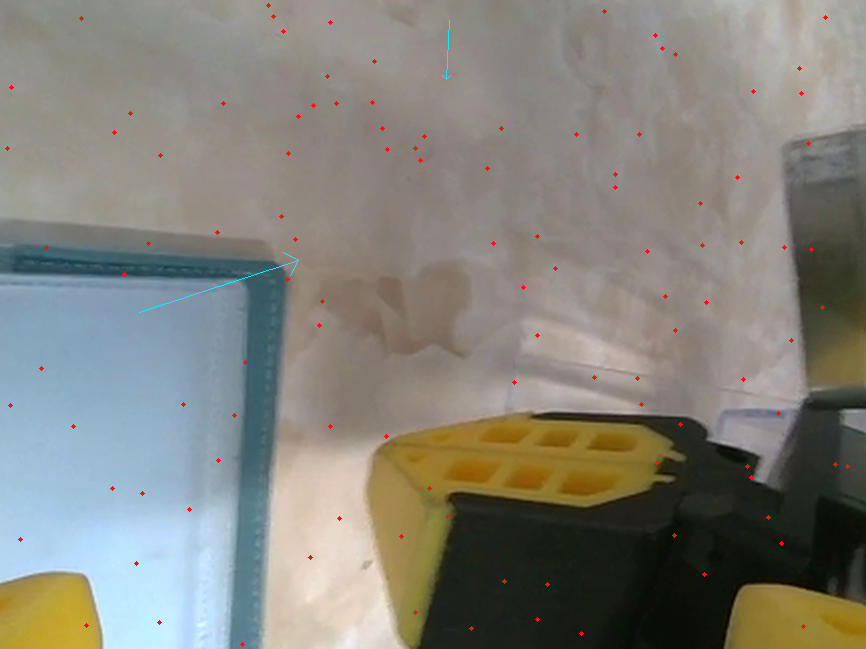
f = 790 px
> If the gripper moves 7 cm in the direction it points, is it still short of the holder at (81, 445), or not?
No.
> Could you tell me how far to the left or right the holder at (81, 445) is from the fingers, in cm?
Left: 6.0 cm.
